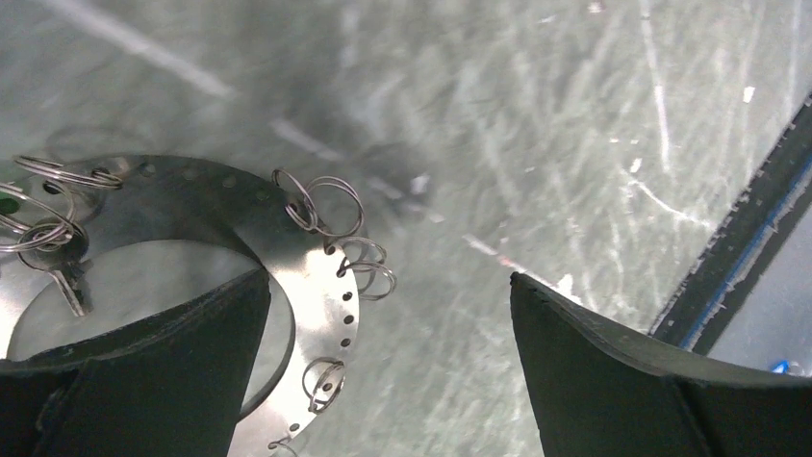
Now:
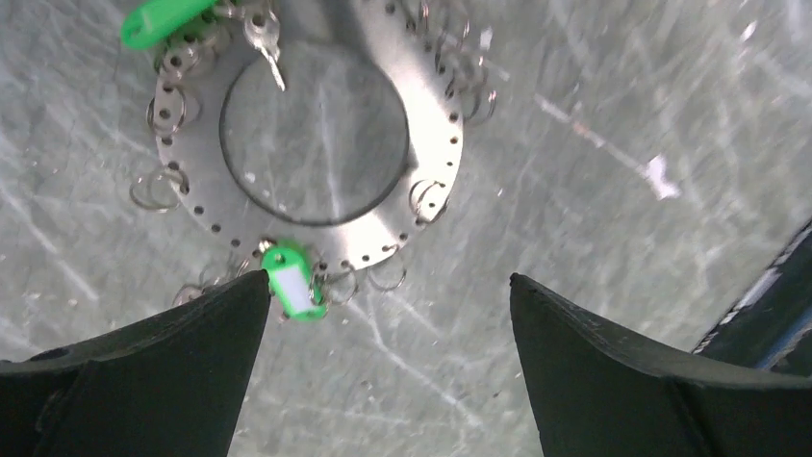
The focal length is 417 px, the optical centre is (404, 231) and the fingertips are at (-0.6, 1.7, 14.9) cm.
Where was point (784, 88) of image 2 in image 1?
[655, 208]
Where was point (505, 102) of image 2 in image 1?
[436, 244]
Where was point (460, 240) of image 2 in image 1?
[386, 385]
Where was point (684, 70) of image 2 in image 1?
[590, 201]
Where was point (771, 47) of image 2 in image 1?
[648, 178]
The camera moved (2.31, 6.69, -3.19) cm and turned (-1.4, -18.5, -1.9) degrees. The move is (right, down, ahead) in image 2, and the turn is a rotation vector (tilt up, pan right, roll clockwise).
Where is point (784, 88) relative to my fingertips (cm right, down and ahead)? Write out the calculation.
Same point in image 1: (655, 208)
Lens distortion: small
Corrected for the turn = (655, 208) rotated by (1.4, 18.5, 1.9) degrees = (895, 202)
Parallax in y = 202 - 88 = 114 px
Pixels from centre = 202 - 231 = -29 px
Depth = (focal length × move down - pixels from centre × move ahead) / parallax = (417 × 6.69 - (-29) × (-3.19)) / 114 = (2789.73 - 92.51) / 114 = 2697.22 / 114 = 23.7 cm
Right of the camera ≈ 21.9 cm
Down from the camera ≈ -8.3 cm
From the fingertips = (right, down, depth) - fingertips = (21.9, -8.3, 23.7) - (-0.6, 1.7, 14.9) = (22.5, -10.0, 8.8) cm
Between the fingers? no
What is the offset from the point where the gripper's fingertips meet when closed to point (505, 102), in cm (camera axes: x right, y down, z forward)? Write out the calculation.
Same point in image 1: (436, 244)
Lens distortion: small
Corrected for the turn = (436, 244) rotated by (1.4, 18.5, 1.9) degrees = (580, 238)
Parallax in y = 238 - 102 = 136 px
Pixels from centre = 238 - 231 = 7 px
Depth = (focal length × move down - pixels from centre × move ahead) / parallax = (417 × 6.69 - 7 × (-3.19)) / 136 = (2789.73 - (-22.33)) / 136 = 2812.06 / 136 = 20.7 cm
Right of the camera = (x - centre x) × depth / focal length = (505 - 404) × 20.7 / 417 = 5.0 cm
Down from the camera = (y - centre y) × depth / focal length = (102 - 231) × 20.7 / 417 = -6.4 cm
From the fingertips = (right, down, depth) - fingertips = (5.0, -6.4, 20.7) - (-0.6, 1.7, 14.9) = (5.6, -8.1, 5.8) cm
Between the fingers? no
